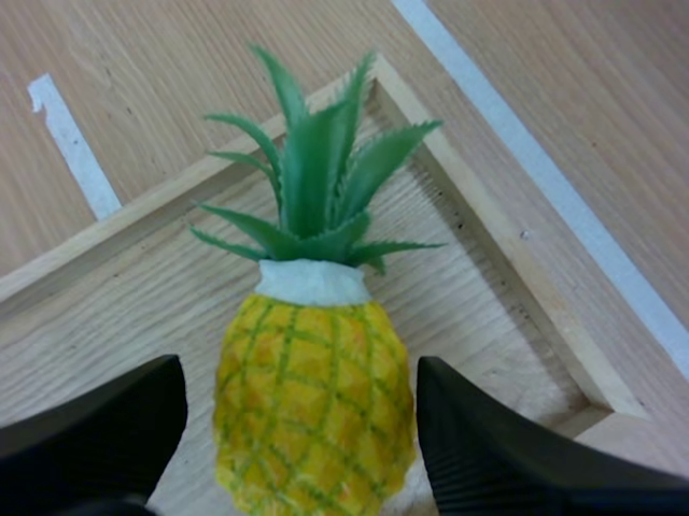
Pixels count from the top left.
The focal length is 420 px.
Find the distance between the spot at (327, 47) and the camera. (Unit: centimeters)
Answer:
18.9 centimeters
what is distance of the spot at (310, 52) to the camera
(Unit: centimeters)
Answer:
18.9 centimeters
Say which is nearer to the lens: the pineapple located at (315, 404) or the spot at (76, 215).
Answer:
The pineapple located at (315, 404)
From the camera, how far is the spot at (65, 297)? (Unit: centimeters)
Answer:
16.6 centimeters
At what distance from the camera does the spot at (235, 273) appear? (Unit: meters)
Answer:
0.165 meters
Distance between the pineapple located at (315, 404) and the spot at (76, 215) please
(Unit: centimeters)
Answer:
14.9 centimeters
